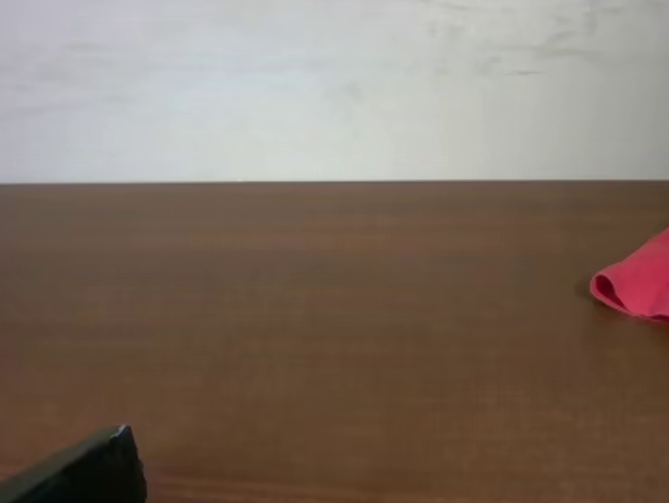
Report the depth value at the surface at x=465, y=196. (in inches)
~23.0 in

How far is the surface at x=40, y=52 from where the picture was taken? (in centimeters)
~63.2 cm

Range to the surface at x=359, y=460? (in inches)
~12.2 in

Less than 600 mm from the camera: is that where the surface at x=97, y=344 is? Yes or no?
Yes

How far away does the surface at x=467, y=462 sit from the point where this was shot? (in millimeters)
~301 mm

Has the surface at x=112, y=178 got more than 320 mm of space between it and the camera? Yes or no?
Yes

